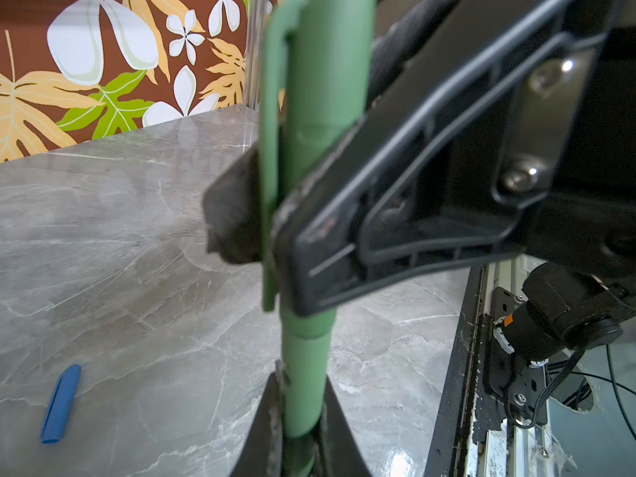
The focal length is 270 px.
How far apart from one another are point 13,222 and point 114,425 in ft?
0.999

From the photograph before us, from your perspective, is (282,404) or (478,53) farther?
(282,404)

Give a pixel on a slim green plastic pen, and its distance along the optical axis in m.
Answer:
(305, 386), 0.065 m

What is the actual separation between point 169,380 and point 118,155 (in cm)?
41.7

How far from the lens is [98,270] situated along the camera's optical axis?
0.321m

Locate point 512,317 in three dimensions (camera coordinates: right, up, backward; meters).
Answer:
(0.267, -0.103, -0.399)

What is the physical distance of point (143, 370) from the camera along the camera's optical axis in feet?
0.868

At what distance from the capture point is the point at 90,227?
35.9 centimetres

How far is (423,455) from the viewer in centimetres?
29.1

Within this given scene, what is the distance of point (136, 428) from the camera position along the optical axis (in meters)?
0.234

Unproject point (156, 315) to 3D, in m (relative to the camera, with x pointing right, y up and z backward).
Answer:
(-0.191, -0.084, -0.305)

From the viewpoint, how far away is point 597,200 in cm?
7.1

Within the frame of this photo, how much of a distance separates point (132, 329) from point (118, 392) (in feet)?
0.204

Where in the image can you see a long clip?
[319,82]

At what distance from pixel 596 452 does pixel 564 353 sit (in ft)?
0.339

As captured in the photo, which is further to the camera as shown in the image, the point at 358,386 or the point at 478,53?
the point at 358,386

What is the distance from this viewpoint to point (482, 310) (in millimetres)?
461

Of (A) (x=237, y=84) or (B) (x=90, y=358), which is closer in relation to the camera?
(B) (x=90, y=358)

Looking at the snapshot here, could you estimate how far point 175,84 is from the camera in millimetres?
590
